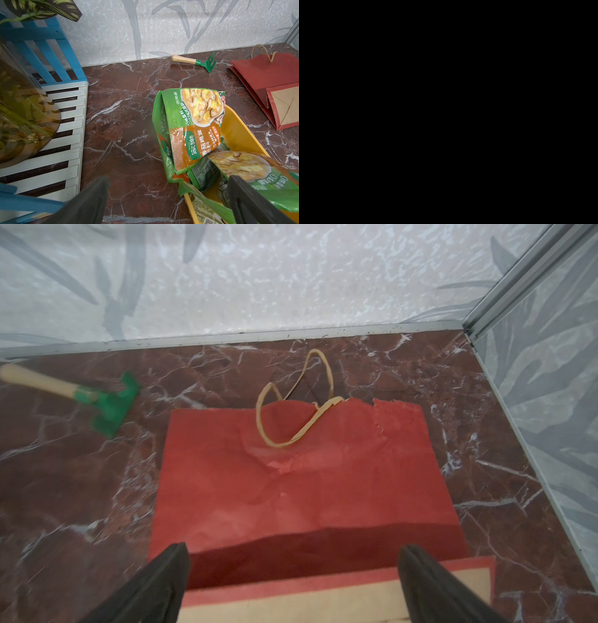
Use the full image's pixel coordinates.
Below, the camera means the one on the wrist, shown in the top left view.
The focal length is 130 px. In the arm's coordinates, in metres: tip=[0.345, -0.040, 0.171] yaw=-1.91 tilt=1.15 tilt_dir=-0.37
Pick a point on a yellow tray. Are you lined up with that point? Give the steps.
Yellow tray: at (239, 131)
Where the gripper would land if lowered vertically: (161, 203)
Error right in the image ~ 0.156 m
Error up in the image ~ 0.112 m
Image right, in the arm's axes = (cos(yaw), sin(yaw)) = (cos(-1.91), sin(-1.91)) = (-0.333, -0.943)
Image up, in the arm's axes = (-sin(yaw), cos(yaw)) = (0.943, -0.333)
Move = error right * image right + error up * image up = 0.156 * (-0.333, -0.943) + 0.112 * (0.943, -0.333) = (0.054, -0.184) m
Target = tip + move = (0.345, -0.040) + (0.054, -0.184) = (0.399, -0.224) m
Distance to move = sqrt(0.054**2 + (-0.184)**2) = 0.192 m
Lined up (within 0.02 m)? 0.192 >= 0.02, so no
